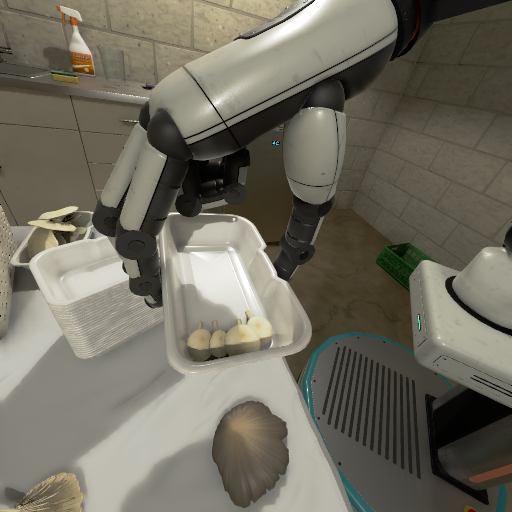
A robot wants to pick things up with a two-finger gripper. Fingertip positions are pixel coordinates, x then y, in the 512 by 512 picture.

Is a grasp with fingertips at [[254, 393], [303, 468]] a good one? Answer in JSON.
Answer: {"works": false, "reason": "slips"}

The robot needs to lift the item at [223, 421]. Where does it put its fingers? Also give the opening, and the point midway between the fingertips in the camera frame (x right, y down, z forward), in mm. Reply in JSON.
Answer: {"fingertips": [[233, 406], [269, 499]], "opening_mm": 90, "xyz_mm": [-7, 212, 265]}

